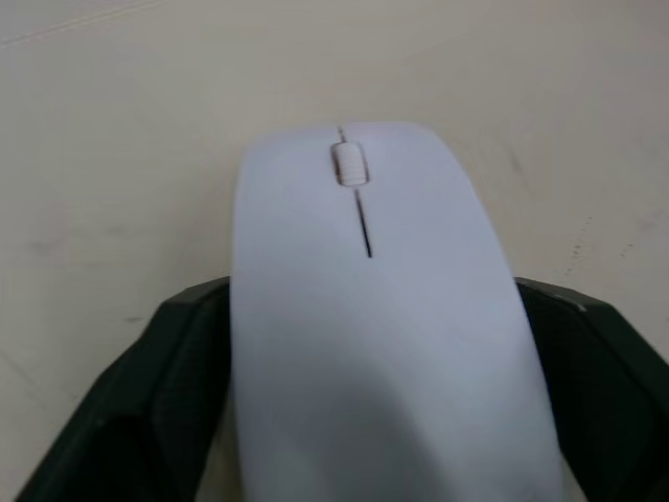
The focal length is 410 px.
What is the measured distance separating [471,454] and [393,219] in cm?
4.6

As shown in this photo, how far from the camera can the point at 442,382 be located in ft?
0.23

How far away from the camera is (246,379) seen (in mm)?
72

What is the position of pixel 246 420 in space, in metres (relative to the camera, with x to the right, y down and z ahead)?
(-0.016, 0.030, 0.072)

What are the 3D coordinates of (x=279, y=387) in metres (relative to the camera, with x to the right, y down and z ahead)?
(-0.010, 0.024, 0.071)

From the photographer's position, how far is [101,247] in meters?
0.10

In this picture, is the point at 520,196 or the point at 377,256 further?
the point at 520,196

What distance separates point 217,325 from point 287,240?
2.2cm

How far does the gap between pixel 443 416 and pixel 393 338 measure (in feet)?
0.05

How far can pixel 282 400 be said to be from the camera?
70 millimetres

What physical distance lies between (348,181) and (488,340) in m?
0.04

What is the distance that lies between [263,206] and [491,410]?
59mm

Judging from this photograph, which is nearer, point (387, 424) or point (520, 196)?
point (387, 424)

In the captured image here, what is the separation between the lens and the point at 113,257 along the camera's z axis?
10.3 centimetres

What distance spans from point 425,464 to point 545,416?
23mm

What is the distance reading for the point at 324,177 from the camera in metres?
0.09

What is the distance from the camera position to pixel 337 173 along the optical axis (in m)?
0.10

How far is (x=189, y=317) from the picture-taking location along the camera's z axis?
73 mm

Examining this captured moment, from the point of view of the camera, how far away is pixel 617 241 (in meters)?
0.12

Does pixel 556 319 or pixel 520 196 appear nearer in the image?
pixel 556 319

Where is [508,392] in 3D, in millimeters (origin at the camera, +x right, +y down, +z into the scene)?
(29, 24, 69)
